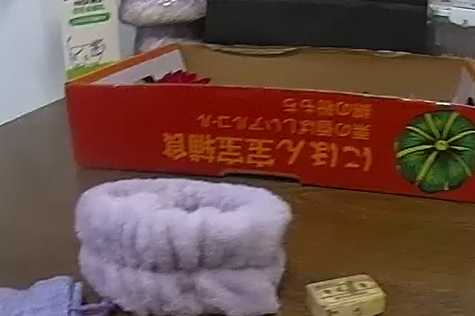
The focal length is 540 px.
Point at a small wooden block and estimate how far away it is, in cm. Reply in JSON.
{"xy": [345, 299], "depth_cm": 23.8}
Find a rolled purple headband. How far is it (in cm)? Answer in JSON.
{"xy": [180, 248], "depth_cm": 21.2}
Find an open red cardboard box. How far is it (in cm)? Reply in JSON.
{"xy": [280, 144], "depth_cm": 36.8}
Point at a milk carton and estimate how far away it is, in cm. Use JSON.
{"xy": [86, 1], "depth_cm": 55.1}
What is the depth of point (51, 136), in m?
0.495
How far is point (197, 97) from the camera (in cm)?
36.0
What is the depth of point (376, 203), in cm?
36.1
